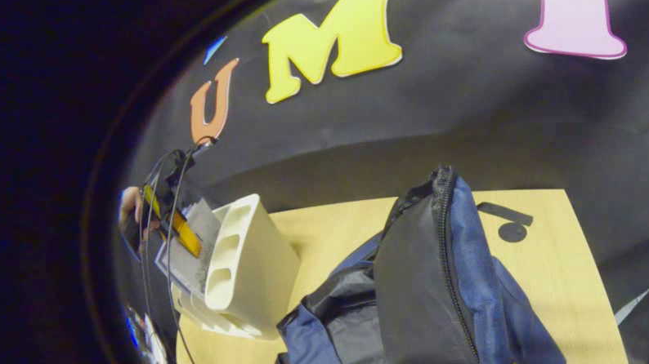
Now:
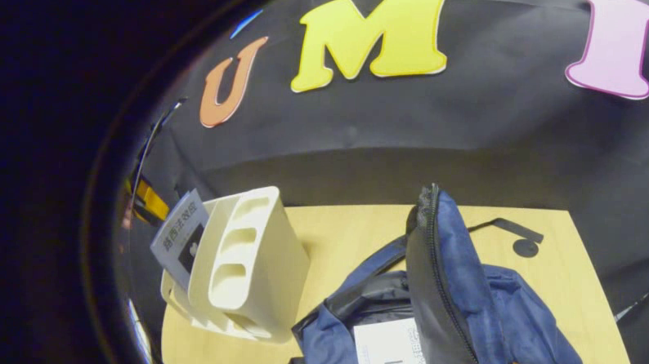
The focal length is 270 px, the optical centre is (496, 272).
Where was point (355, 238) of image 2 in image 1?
[341, 235]
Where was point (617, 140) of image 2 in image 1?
[603, 107]
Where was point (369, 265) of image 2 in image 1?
[349, 261]
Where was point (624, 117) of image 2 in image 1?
[607, 81]
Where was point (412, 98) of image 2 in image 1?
[375, 91]
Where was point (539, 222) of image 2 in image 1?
[529, 203]
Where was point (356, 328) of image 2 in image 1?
[334, 323]
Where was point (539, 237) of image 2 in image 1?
[529, 219]
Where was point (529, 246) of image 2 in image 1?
[516, 230]
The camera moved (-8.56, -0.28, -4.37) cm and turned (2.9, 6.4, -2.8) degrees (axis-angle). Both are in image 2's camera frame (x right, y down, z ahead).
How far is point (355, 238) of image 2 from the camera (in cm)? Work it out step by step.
In image 1: (341, 235)
Lens distortion: too large to triangulate
Depth by eye ≈ 53.4 cm
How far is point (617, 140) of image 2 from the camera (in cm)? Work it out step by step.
In image 1: (603, 107)
Lens distortion: too large to triangulate
Depth by eye ≈ 46.5 cm
